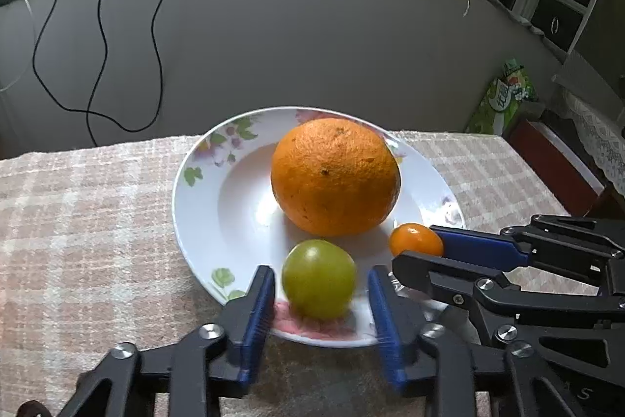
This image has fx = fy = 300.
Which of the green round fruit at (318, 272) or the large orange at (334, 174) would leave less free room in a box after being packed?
the large orange

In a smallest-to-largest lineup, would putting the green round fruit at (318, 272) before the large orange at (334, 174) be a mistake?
no

